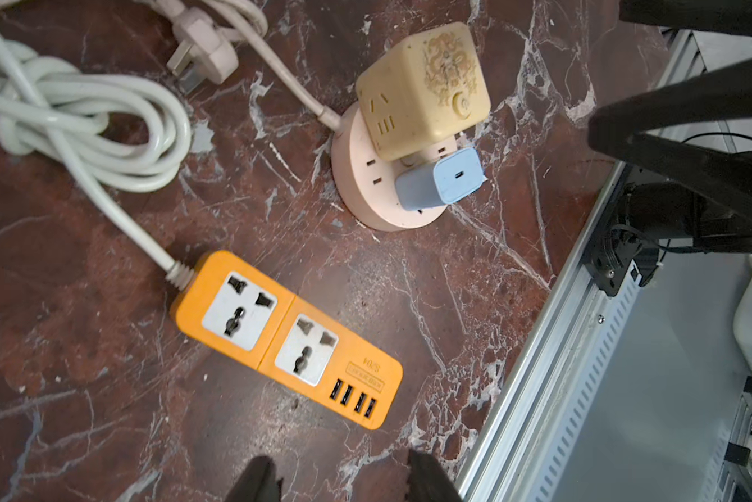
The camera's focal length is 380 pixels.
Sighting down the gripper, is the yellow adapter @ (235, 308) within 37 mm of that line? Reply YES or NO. NO.
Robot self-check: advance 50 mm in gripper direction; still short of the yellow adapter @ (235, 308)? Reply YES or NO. YES.
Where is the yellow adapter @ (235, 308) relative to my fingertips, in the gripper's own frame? 63 mm left, then 34 mm down, then 123 mm forward.
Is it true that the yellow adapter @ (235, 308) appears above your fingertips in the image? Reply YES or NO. YES.
